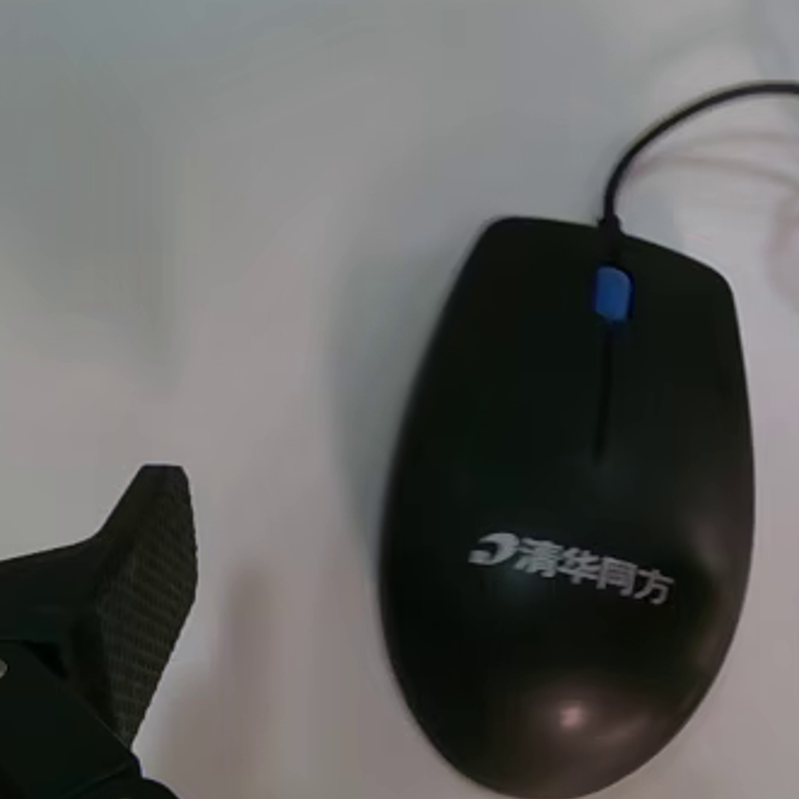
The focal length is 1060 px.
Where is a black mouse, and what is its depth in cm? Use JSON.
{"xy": [570, 469], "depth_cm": 17.7}
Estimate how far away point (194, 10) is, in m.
0.241
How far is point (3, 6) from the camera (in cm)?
23.1
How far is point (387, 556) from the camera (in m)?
0.185
